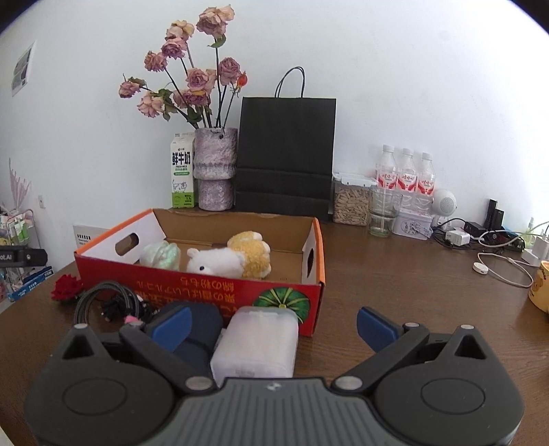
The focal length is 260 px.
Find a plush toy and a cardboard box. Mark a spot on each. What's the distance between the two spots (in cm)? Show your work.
Plush toy: pixel (244, 257), depth ≈ 34.3 cm
Cardboard box: pixel (287, 231), depth ≈ 46.1 cm
Offset in the image plane ≈ 7.6 cm
Depth offset = 46.1 - 34.3 = 11.8 cm
Straight-line distance = sqrt(offset in the image plane^2 + depth offset^2) = sqrt(7.6^2 + 11.8^2) = 14.0 cm
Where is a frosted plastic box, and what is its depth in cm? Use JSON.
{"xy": [258, 345], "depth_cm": 19.4}
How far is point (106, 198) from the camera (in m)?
0.927
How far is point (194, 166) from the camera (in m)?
0.689
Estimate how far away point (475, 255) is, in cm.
50.9
